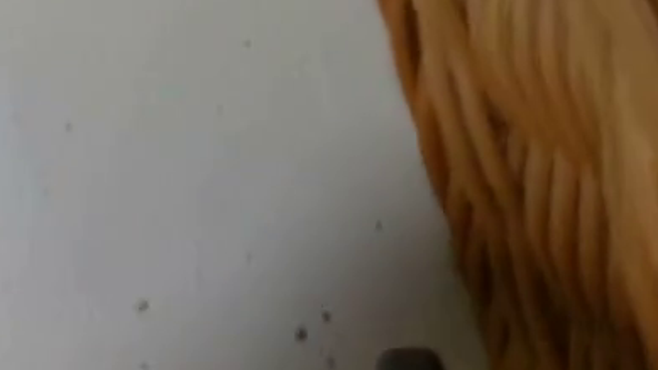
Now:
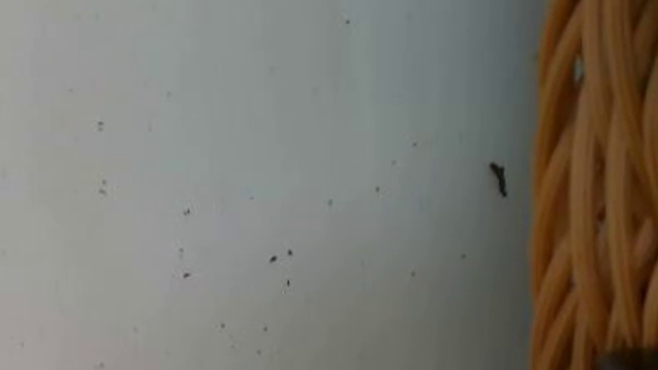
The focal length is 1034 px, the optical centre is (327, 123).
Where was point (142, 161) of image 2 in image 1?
[38, 248]
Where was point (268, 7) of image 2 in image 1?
out of view
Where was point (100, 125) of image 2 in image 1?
out of view
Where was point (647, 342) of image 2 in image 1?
moved
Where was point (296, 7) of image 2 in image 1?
out of view
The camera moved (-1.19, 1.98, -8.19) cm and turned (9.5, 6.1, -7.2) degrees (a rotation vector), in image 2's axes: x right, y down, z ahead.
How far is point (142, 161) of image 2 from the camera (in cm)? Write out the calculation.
Match in image 1: (38, 248)
Lens distortion: small
Corrected for the turn = (38, 248) rotated by (-9.5, -6.1, 7.2) degrees = (-122, 387)
Disparity in x = -122 − 142 = -264 px
Pixels from centre = -122 − 327 = -449 px
Depth = (focal length × move right − pixels from centre × move ahead) ÷ disparity = (1034 × (-1.19) − (-449) × (-8.19)) ÷ (-264) = (-1230.46 − 3677.31) ÷ (-264) = -4907.77 ÷ (-264) = 18.6 cm
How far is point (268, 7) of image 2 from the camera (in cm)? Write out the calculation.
Match in image 1: out of view, so can't triangulate
Depth ≈ 19.9 cm
